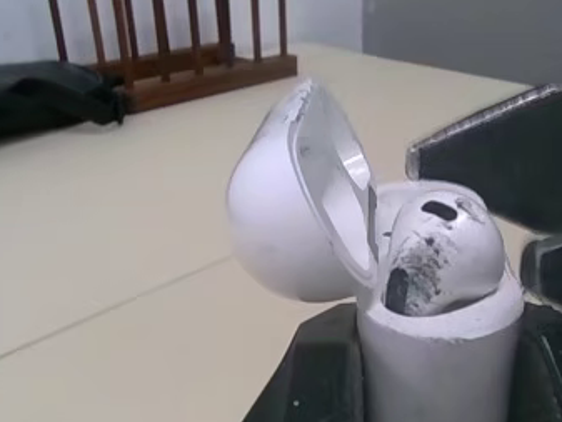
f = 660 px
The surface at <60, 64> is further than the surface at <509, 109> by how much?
46.4 centimetres
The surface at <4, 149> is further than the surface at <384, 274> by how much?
44.3 centimetres
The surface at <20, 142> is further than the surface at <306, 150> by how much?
45.6 centimetres
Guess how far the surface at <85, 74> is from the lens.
57.9 centimetres
